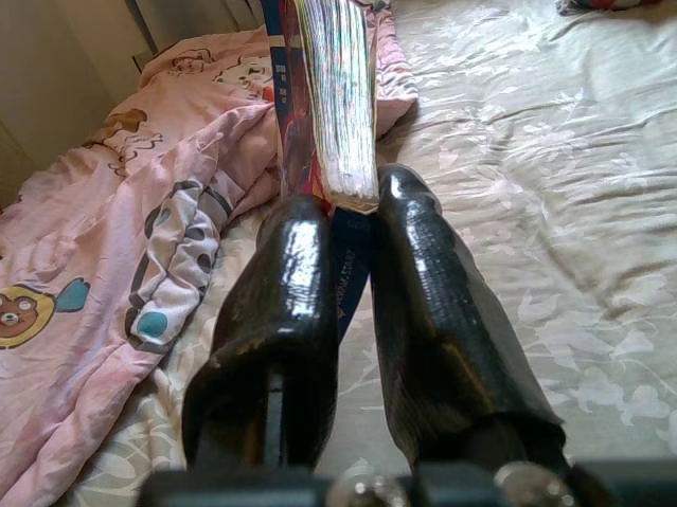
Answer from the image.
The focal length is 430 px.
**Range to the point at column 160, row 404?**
Maybe 33cm.

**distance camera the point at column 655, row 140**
Looks like 46cm.

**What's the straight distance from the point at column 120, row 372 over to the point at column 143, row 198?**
About 21cm.

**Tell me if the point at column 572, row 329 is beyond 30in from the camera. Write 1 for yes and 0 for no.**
0

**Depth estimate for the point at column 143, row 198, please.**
48cm from the camera.

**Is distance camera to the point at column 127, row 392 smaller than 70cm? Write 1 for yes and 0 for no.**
1

